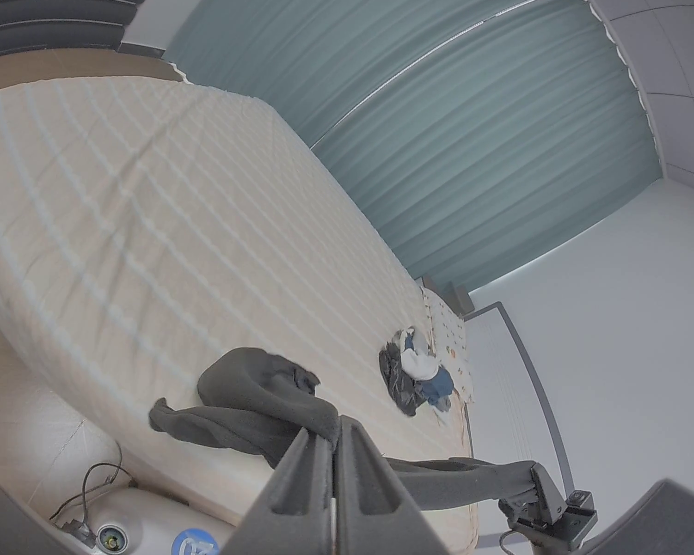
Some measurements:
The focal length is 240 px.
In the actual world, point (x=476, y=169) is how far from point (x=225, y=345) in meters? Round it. roughly 1.81 m
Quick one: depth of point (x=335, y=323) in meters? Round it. Maybe 0.64 m.
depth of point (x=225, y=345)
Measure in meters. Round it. 0.35 m or so.
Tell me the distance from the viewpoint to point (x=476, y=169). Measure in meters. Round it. Maybe 1.50 m.
